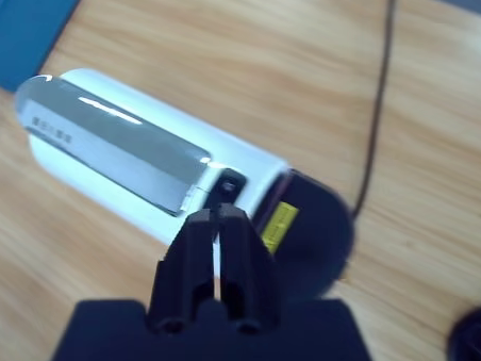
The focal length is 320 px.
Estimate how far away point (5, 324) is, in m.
0.509
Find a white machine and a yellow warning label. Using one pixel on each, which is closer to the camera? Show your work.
White machine: pixel (136, 154), depth ≈ 22.4 cm
Yellow warning label: pixel (283, 215), depth ≈ 25.0 cm
Comparison: 22.4 < 25.0
Closer to the camera: white machine
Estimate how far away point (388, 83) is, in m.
0.401
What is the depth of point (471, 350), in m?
0.346
